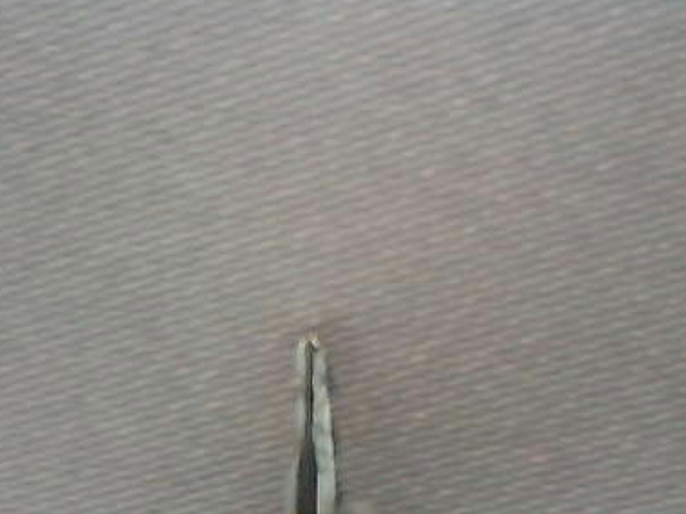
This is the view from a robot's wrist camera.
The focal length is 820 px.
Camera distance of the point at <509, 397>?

~3.9 inches

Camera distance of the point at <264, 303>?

~3.9 inches

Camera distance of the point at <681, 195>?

~3.5 inches

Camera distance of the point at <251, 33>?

~3.7 inches

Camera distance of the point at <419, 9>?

~3.5 inches

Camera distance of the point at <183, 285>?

~3.9 inches

